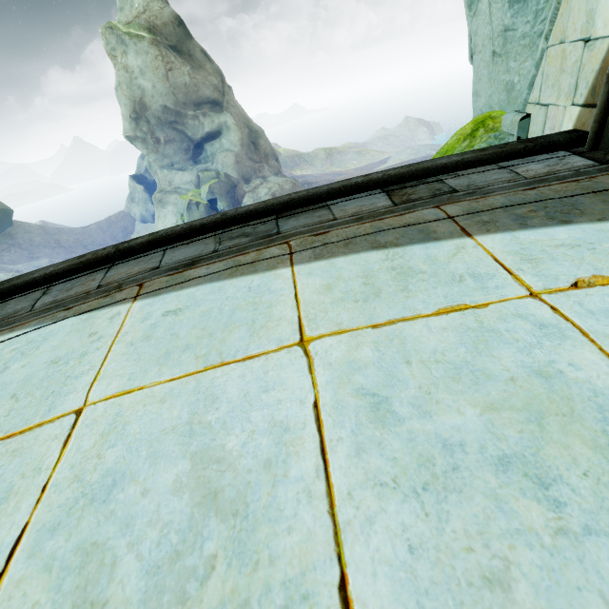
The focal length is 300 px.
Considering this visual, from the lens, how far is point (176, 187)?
35.4 m

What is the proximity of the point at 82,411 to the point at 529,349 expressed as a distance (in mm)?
1503

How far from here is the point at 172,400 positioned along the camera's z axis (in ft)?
3.45

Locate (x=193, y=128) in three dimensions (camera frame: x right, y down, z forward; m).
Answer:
(-13.09, -20.74, 35.97)

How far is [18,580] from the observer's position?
687 millimetres

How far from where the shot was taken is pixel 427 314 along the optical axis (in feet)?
3.66

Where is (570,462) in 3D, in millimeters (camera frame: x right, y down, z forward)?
(552, 329, 632)

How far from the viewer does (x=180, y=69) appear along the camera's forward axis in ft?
111

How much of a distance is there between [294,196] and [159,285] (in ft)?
4.57

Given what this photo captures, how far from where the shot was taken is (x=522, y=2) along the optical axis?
3467mm

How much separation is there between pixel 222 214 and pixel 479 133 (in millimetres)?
3786

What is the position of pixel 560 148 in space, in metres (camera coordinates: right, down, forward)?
(1.93, -1.17, 2.29)

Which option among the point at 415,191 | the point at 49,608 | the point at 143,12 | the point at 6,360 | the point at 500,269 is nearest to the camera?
the point at 49,608

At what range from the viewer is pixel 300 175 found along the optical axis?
5881cm

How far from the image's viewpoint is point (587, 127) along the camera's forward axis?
2279mm

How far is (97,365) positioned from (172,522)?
2.92 feet

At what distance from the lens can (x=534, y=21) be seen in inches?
136

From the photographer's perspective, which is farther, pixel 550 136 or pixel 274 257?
pixel 550 136

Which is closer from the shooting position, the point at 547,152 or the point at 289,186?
the point at 547,152

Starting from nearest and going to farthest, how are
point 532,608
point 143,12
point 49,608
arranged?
1. point 532,608
2. point 49,608
3. point 143,12

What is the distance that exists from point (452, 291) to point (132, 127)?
4490 cm

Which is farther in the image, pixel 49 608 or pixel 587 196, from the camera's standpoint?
pixel 587 196

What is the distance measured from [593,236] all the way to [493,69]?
14.2 ft
